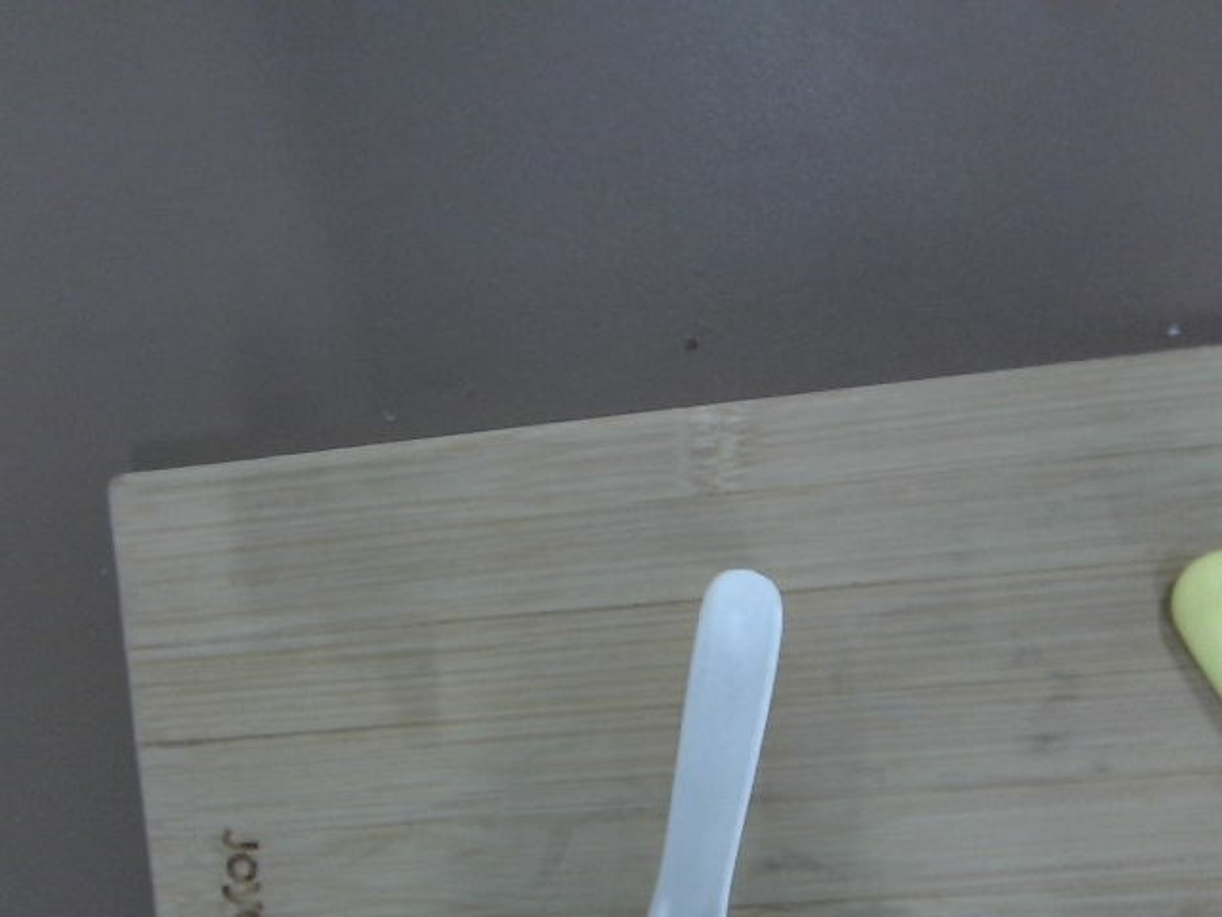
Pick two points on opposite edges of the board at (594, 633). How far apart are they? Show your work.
Real size: about 23.4 cm
Edge pixels: (126, 633), (1173, 633)
Size in pixels = 1173 - 126 = 1047 px
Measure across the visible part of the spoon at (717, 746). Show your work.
Real size: about 1.7 cm
Edge pixels: (679, 740), (758, 753)
Size in pixels = sqrt((758 - 679)^2 + (753 - 740)^2) = 80 px
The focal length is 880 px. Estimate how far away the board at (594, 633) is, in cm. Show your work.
Distance from the camera = focal length * real size / size in pixels = 880 * 23.4 / 1047 = 19.7 cm
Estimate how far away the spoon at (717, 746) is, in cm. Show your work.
Distance from the camera = focal length * real size / size in pixels = 880 * 1.7 / 80 = 18.7 cm
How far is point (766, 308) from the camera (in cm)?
20.6
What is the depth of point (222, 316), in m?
0.222
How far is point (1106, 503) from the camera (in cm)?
18.3
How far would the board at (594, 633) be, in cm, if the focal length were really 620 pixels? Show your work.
Distance from the camera = focal length * real size / size in pixels = 620 * 23.4 / 1047 = 13.9 cm
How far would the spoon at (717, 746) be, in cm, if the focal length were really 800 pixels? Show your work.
Distance from the camera = focal length * real size / size in pixels = 800 * 1.7 / 80 = 17.0 cm
